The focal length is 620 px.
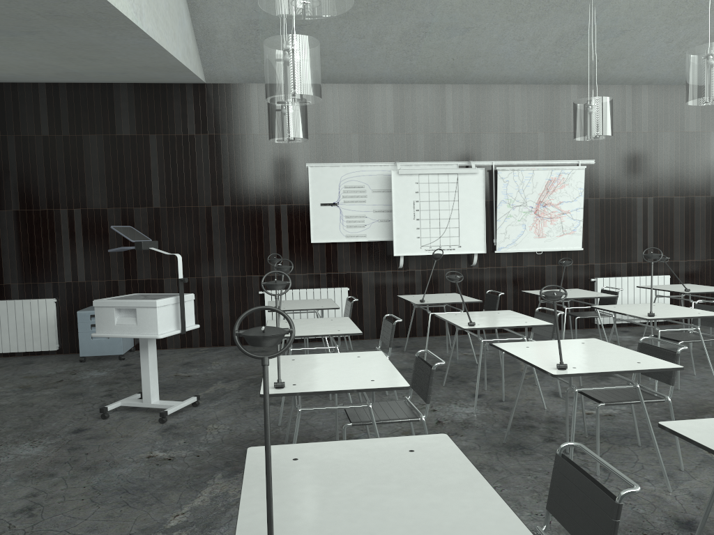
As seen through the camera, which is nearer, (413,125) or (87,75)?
(87,75)

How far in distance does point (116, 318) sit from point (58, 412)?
1.04 meters

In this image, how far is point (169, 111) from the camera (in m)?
7.52

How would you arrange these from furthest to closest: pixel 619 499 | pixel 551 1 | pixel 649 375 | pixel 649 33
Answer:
pixel 649 33
pixel 551 1
pixel 649 375
pixel 619 499

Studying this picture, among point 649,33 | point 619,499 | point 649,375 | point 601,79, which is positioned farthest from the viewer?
point 601,79

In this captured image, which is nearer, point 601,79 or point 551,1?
point 551,1

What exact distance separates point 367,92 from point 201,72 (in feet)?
6.72

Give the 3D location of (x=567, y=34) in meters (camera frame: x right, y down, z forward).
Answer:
(2.41, -2.66, 7.06)

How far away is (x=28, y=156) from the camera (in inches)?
288

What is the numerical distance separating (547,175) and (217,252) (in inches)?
170

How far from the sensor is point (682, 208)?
8.41m

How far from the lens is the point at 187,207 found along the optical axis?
7574 mm

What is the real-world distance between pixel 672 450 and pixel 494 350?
130 inches

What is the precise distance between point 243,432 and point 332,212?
12.9 feet

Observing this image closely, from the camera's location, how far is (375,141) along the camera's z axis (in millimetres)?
7852

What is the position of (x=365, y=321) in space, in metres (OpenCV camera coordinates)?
(0.10, 0.69, 7.95)

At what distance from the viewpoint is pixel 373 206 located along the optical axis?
7.83 metres

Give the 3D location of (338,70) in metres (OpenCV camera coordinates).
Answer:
(-0.22, -2.39, 7.49)

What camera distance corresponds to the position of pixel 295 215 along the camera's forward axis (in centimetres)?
775

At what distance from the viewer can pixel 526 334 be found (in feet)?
15.6

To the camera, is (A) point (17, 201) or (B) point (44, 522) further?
(A) point (17, 201)

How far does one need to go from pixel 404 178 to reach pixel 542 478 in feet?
15.9

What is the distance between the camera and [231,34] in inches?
263
